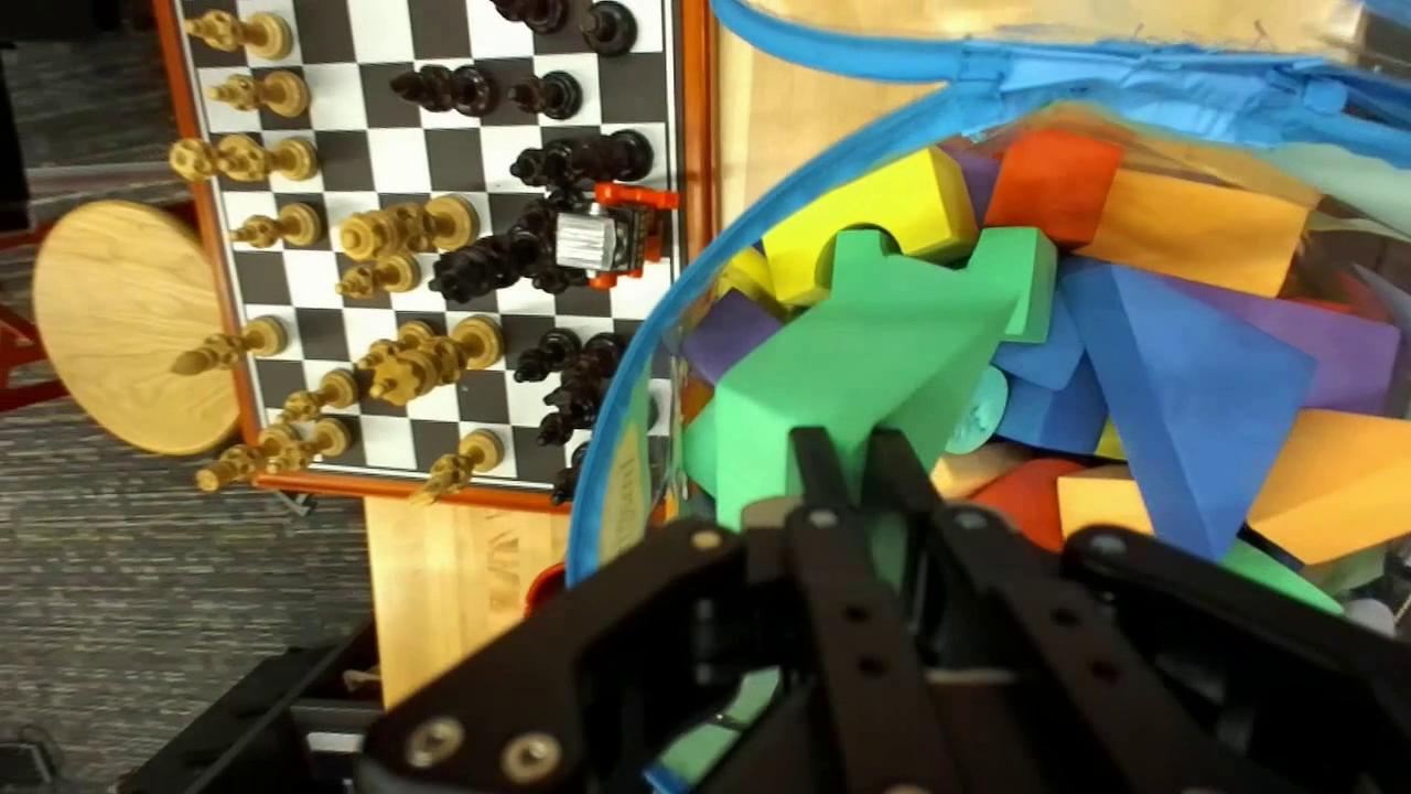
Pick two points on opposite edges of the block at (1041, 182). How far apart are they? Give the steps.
Actual size: about 3.9 cm
Edges: (1000, 169), (1107, 203)
Size in pixels = sqrt((1107 - 1000)^2 + (203 - 169)^2) = 112 px
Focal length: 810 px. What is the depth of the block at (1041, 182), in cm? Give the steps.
Distance from the camera = focal length * actual size / size in pixels = 810 * 3.9 / 112 = 28.2 cm
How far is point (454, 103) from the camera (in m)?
0.458
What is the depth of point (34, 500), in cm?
212.6
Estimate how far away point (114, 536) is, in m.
2.097
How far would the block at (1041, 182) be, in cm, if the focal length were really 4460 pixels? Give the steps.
Distance from the camera = focal length * actual size / size in pixels = 4460 * 3.9 / 112 = 155.3 cm
